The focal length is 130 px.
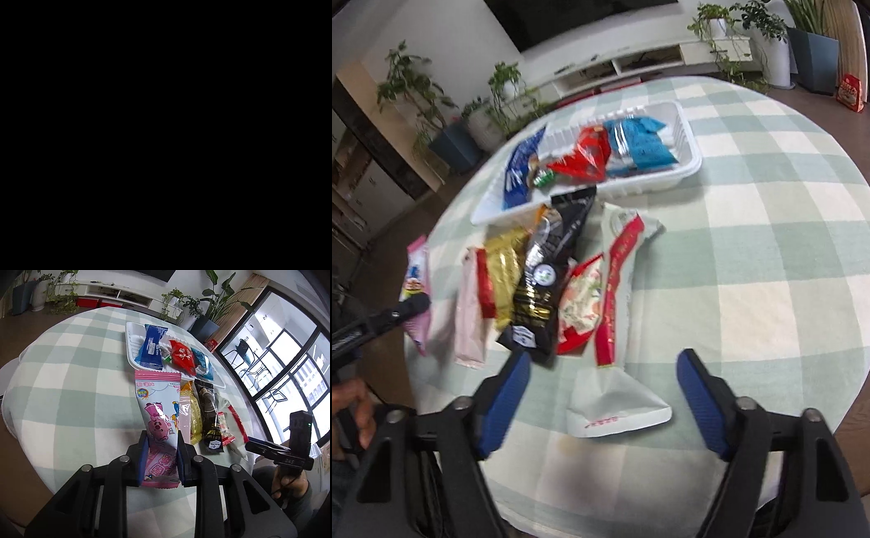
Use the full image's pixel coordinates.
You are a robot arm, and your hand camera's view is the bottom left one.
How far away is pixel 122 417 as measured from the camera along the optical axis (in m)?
0.17

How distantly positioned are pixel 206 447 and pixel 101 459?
0.17 m

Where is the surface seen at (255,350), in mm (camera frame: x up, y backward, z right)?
(1486, -2678, 2727)

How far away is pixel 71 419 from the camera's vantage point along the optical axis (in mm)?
129

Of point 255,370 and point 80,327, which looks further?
point 255,370

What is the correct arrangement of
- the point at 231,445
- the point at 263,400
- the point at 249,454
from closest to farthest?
the point at 231,445 < the point at 249,454 < the point at 263,400

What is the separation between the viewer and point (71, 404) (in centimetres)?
13.9

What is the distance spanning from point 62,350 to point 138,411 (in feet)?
0.63

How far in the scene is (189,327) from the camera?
2091 mm

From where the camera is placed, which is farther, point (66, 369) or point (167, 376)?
point (66, 369)

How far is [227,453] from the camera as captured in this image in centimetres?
22.3

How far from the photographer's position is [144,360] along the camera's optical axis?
0.795ft

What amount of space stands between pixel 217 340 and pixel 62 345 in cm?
272.8

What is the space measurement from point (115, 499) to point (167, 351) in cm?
29.6

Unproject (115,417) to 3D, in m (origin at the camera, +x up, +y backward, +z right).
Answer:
(-0.020, -0.164, -0.061)

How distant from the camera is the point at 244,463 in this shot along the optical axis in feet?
0.76

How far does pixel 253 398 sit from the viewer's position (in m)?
1.88
